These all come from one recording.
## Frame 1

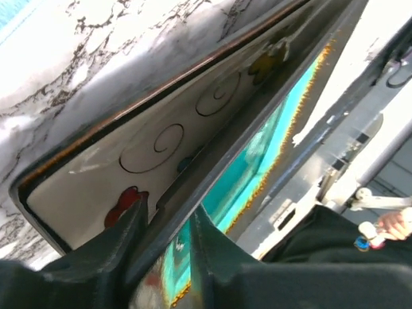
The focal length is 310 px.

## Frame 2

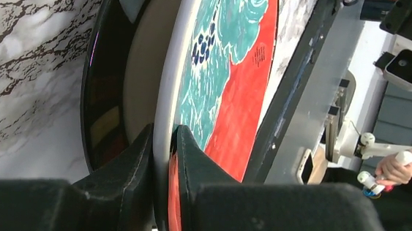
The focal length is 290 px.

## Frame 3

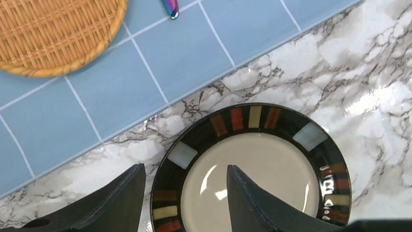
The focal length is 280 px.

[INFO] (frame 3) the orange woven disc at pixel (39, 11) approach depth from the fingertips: 8 in
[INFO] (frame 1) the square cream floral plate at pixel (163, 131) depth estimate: 6 in
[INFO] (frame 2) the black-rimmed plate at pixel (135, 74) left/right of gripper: Left
